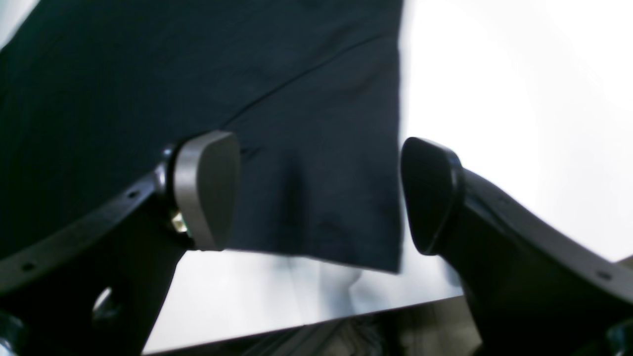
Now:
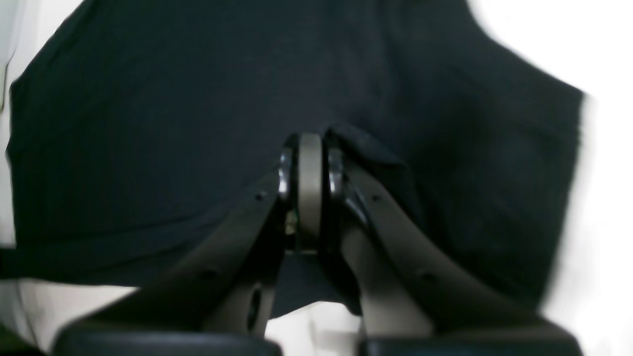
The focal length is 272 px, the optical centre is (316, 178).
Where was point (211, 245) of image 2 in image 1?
on the gripper
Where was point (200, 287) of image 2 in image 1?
on the gripper
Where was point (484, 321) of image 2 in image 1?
on the gripper
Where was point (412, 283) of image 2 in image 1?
on the gripper
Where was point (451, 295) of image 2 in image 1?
on the gripper
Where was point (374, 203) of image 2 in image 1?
on the gripper
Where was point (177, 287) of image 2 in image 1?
on the gripper
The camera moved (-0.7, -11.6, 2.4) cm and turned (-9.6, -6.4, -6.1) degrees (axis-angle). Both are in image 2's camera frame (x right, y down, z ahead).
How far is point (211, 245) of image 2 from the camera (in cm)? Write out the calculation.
In image 1: it moves with the camera, so can't triangulate
Depth ≈ 6.6 cm
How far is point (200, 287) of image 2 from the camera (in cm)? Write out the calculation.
In image 1: it moves with the camera, so can't triangulate
Depth ≈ 5.4 cm
